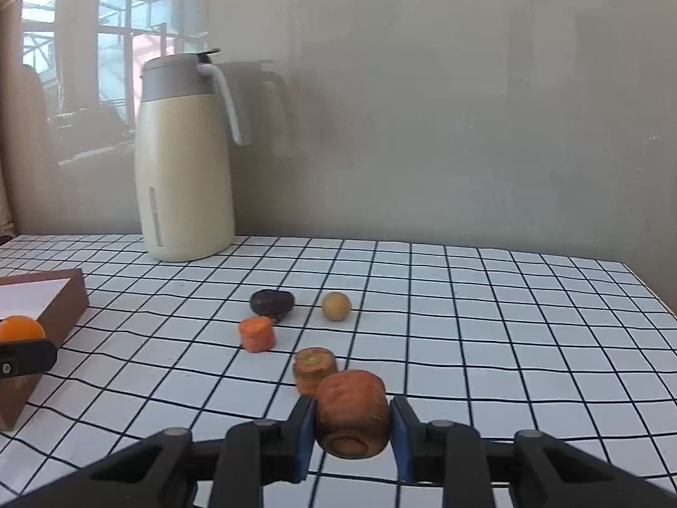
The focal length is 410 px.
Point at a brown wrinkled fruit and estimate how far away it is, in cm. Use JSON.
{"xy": [352, 422], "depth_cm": 12.8}
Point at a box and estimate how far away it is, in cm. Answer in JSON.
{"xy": [55, 298], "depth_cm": 32.4}
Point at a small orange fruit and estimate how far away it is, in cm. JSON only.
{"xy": [16, 328], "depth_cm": 17.1}
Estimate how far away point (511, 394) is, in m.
0.290
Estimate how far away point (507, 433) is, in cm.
25.5
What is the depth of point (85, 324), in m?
0.370
